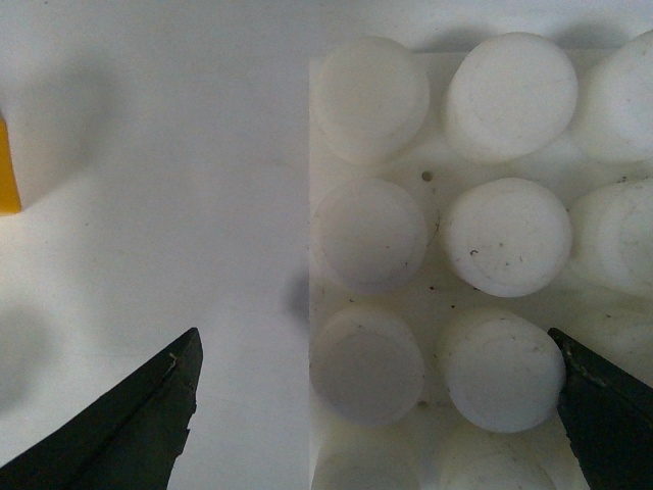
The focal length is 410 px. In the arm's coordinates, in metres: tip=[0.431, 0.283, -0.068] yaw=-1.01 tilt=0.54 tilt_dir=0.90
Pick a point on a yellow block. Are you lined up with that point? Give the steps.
Yellow block: pixel (9, 168)
Where the gripper would land: (358, 341)
Offset right in the image ≈ -0.121 m
Offset up in the image ≈ 0.046 m
Image right, in the arm's axes = (cos(yaw), sin(yaw)) = (cos(-1.01), sin(-1.01)) = (0.532, -0.847)
Image up, in the arm's axes = (-sin(yaw), cos(yaw)) = (0.847, 0.532)
Move = offset right × image right + offset up × image up = -0.121 × (0.532, -0.847) + 0.046 × (0.847, 0.532) = (-0.025, 0.127) m
Target = tip + move = (0.431, 0.283) + (-0.025, 0.127) = (0.406, 0.410) m
Distance to move = √((-0.025)² + 0.127²) = 0.129 m
Lined up (within 0.02 m)? 0.129 ≥ 0.02, so no
